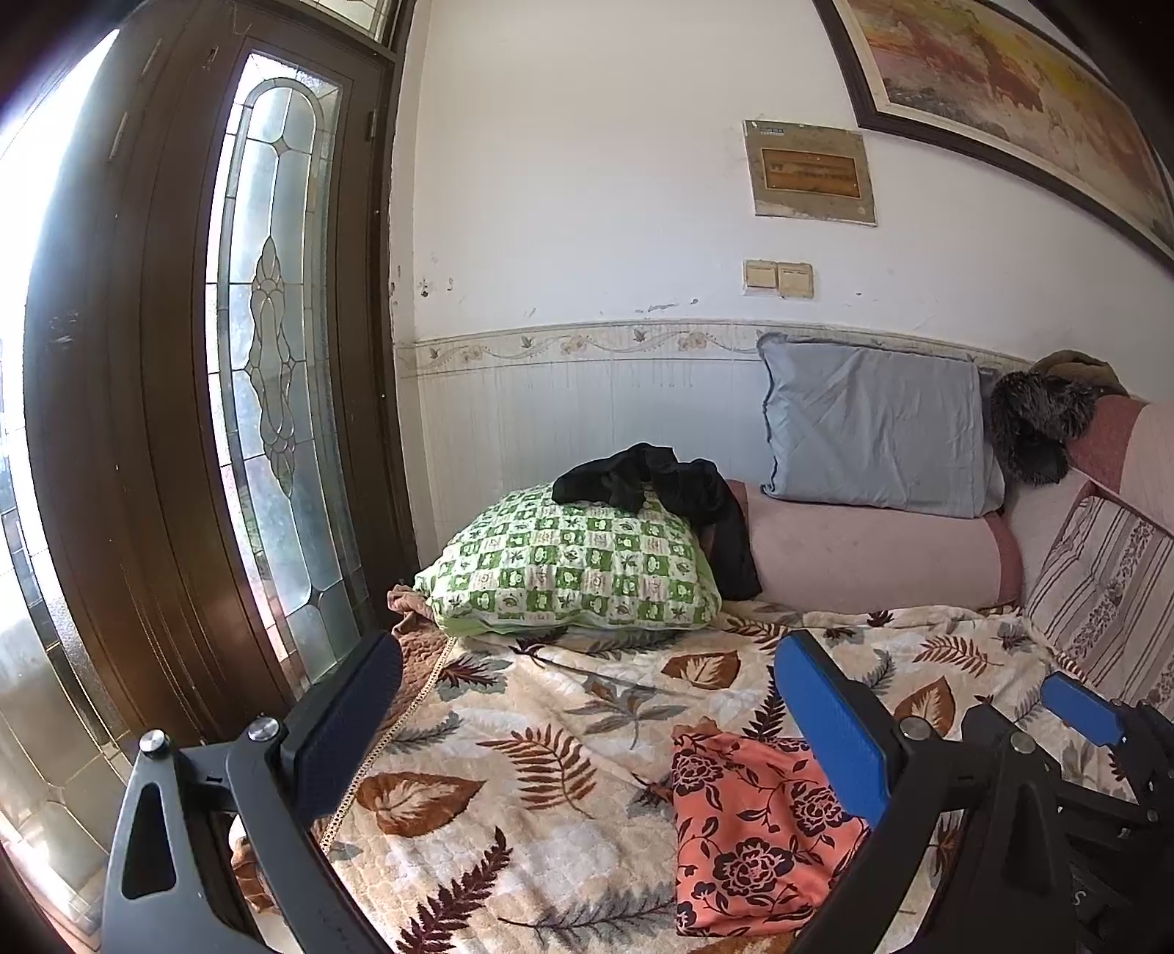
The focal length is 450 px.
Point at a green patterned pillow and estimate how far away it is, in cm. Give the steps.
Pixel: (536, 561)
Edge pixels: (565, 506), (568, 624)
Apparent span = √((568 - 565)² + (624 - 506)²) = 118 px
True span ≈ 21.3 cm
Depth = focal length × true span / apparent span = 450 × 21.3 / 118 = 81.2 cm
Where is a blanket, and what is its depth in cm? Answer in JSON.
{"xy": [507, 816], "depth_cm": 41.6}
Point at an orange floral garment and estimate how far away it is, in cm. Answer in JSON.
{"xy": [768, 839], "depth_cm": 32.6}
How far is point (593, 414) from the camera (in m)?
1.123
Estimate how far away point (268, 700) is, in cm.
74.5
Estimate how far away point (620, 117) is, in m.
0.851
